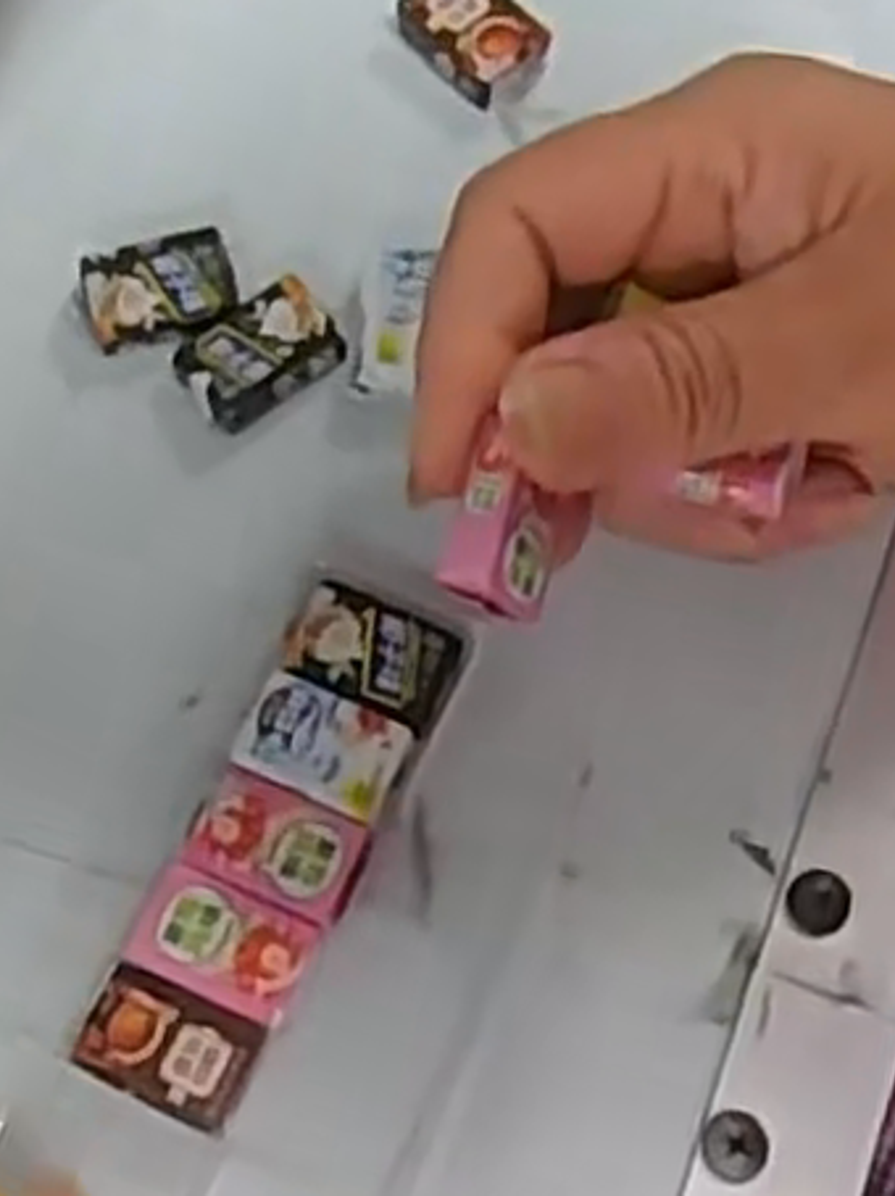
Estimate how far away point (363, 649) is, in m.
0.275
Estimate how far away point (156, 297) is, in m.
0.297
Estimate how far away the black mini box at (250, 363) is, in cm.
29.6
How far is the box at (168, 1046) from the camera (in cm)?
25.8
